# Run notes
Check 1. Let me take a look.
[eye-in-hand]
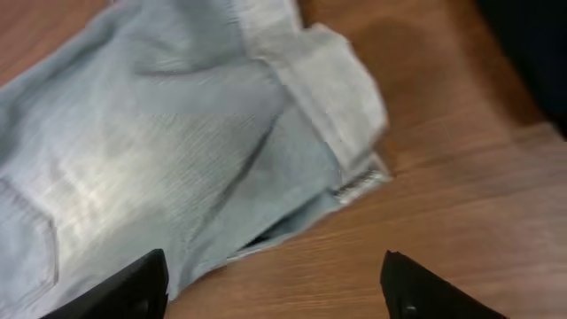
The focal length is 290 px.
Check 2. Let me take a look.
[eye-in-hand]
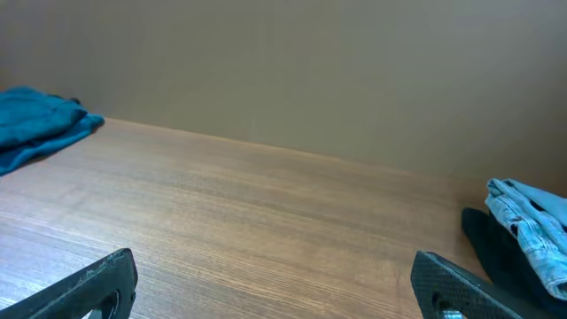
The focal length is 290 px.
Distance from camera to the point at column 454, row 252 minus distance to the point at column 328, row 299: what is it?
The offset in depth of the point at column 454, row 252 relative to the point at column 328, row 299 is 7.8 cm.

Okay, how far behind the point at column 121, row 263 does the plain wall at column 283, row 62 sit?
With the point at column 121, row 263 set to zero depth, the plain wall at column 283, row 62 sits at 47.7 cm.

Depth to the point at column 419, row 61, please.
The point at column 419, row 61 is at a depth of 50.4 cm.

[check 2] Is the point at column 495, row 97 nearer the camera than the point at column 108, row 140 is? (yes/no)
yes

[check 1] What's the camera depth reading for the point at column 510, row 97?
Seen from the camera, the point at column 510, row 97 lies at a depth of 15.2 cm.

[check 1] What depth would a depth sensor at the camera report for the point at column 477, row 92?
Relative to the camera, the point at column 477, row 92 sits at a depth of 15.7 cm.

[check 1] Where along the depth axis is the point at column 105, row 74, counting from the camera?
In camera coordinates, the point at column 105, row 74 has a depth of 24.1 cm.

